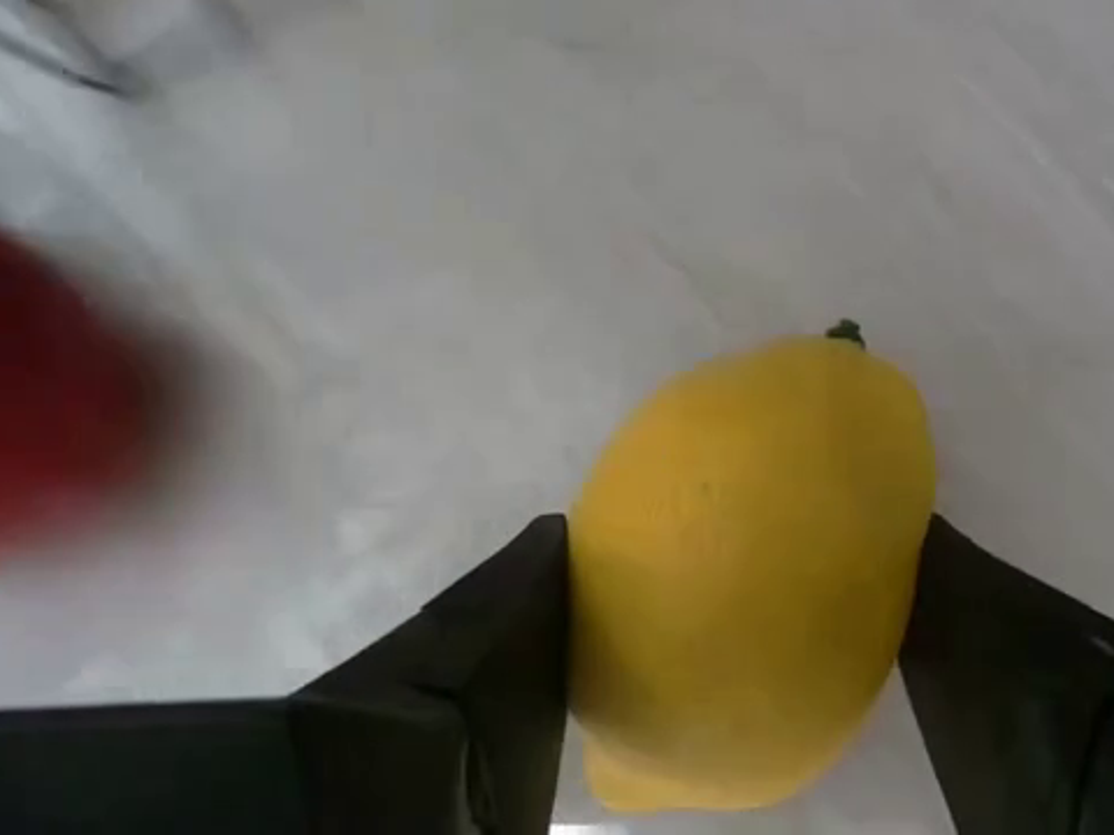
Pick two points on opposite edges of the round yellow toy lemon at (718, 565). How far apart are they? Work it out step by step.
Real size: about 4.2 cm
Opposite edges: (572, 565), (915, 565)
Size in the image = 915 - 572 = 343 px
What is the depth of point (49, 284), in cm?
12.1
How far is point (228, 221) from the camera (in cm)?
16.5
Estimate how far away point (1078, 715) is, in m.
0.063
